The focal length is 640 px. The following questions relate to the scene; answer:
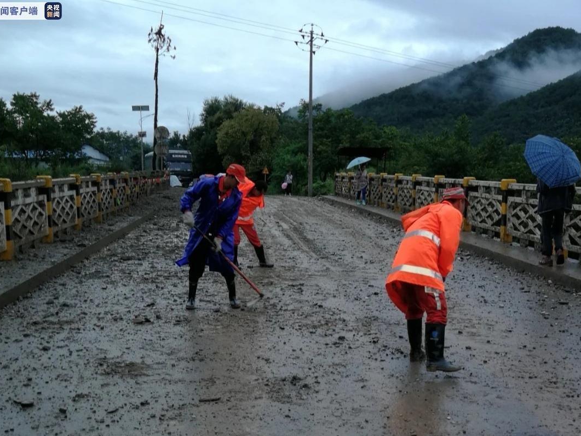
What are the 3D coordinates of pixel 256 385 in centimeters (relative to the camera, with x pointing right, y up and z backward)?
(-24, -118, -450)

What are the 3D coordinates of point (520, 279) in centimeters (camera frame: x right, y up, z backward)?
(336, -89, -920)

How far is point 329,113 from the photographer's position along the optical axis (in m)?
52.5

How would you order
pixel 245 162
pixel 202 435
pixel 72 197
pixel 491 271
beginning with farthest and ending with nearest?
pixel 245 162 → pixel 72 197 → pixel 491 271 → pixel 202 435

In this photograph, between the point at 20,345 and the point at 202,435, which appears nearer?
the point at 202,435

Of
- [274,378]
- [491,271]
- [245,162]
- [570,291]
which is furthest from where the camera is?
[245,162]

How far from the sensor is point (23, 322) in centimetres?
644

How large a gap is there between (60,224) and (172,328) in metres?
6.71

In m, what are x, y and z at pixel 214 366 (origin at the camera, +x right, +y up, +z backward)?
(-0.59, -1.15, -4.95)

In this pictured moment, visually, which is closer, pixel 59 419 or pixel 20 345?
pixel 59 419

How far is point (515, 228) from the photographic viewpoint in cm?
1169

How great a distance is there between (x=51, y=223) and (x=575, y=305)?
28.4ft

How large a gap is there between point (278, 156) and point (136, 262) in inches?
1948

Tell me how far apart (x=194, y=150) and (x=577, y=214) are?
69.1m

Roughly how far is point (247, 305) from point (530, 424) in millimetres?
3850

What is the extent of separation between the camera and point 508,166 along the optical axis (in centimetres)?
3049

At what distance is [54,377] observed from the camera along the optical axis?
468 cm

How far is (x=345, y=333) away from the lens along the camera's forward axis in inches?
233

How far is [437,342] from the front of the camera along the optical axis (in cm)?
475

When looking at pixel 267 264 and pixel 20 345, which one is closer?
pixel 20 345

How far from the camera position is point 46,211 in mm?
11151

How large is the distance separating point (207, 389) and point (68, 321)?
103 inches

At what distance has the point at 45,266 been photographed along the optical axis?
899 centimetres
